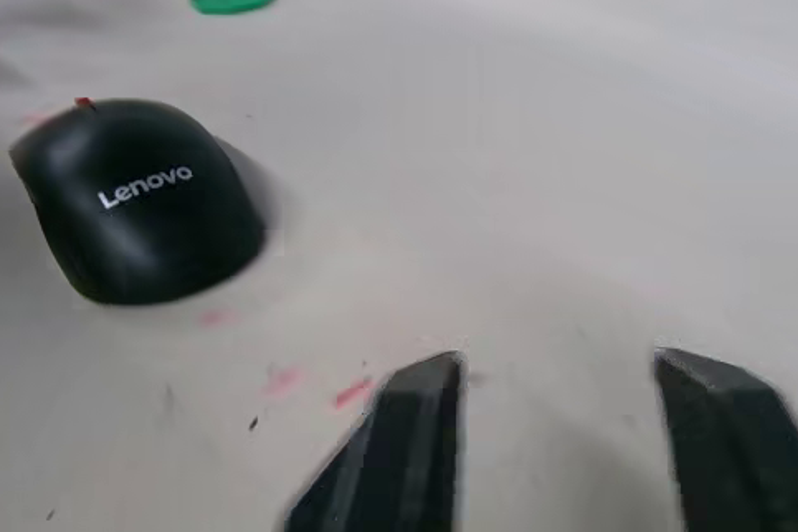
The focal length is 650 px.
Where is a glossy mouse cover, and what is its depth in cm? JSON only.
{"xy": [146, 212], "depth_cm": 19.0}
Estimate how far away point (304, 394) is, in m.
0.17
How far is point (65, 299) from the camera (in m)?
0.20
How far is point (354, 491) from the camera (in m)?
0.07
